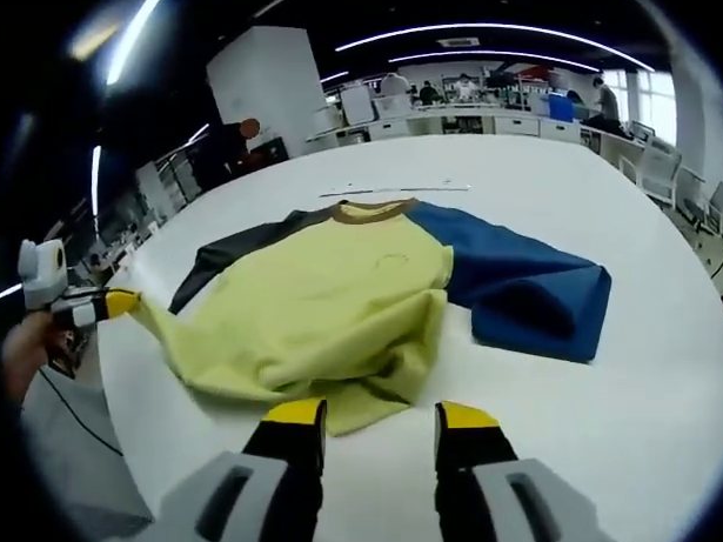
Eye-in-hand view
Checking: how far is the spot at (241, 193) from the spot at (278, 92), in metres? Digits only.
2.318
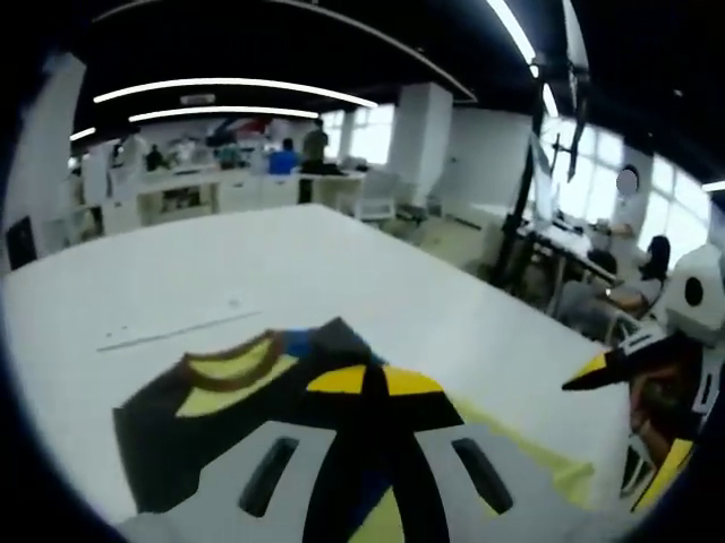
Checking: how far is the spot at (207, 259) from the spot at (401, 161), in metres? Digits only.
4.251
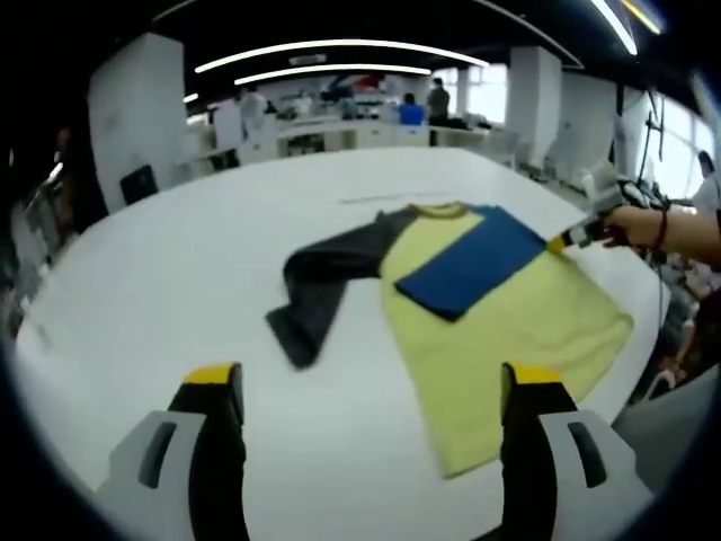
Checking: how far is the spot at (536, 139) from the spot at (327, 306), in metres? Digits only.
4.406
